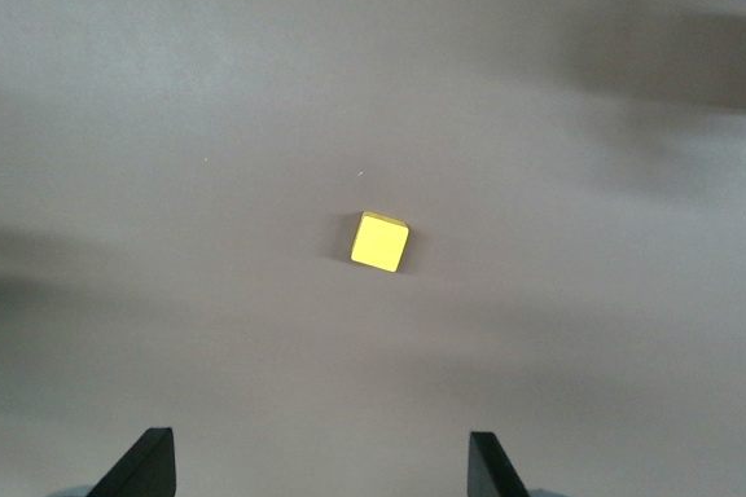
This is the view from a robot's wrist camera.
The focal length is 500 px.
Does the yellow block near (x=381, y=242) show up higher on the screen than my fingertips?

yes

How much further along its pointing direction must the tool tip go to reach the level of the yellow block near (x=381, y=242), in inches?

14.6

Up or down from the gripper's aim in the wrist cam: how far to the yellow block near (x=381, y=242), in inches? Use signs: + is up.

1.5

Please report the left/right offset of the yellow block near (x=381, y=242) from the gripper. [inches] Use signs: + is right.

1.5

